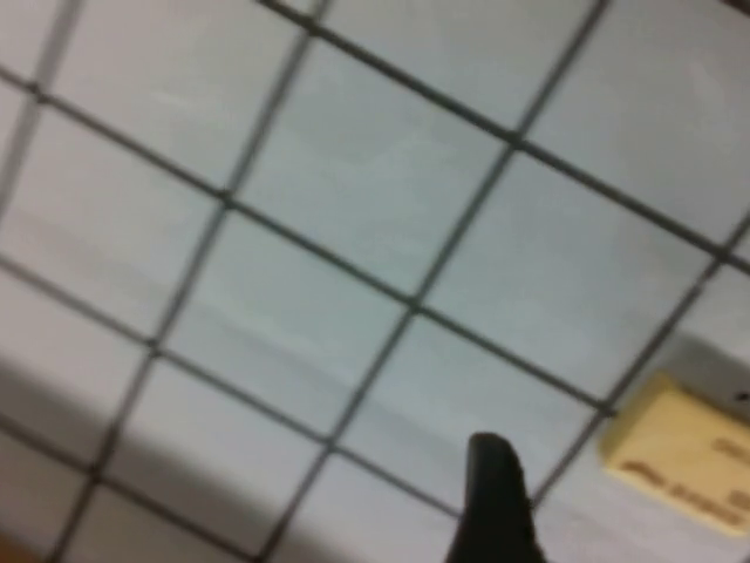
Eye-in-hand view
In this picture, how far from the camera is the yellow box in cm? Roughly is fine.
17 cm.
